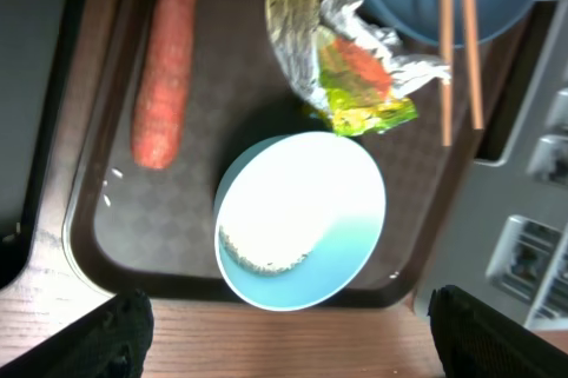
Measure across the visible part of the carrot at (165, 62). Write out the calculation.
Real size ≈ 2.2 cm
Opposite edges: (146, 59), (189, 66)
Apparent size = √((189 - 146)² + (66 - 59)²) = 44 px
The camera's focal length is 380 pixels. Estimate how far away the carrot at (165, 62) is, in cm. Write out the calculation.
Depth = focal length · real size / apparent size = 380 · 2.2 / 44 = 19.0 cm
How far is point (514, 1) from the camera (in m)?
0.27
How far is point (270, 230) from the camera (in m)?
0.27
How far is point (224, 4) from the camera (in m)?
0.23
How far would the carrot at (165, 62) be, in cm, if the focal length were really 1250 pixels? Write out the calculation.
Depth = focal length · real size / apparent size = 1250 · 2.2 / 44 = 62.5 cm
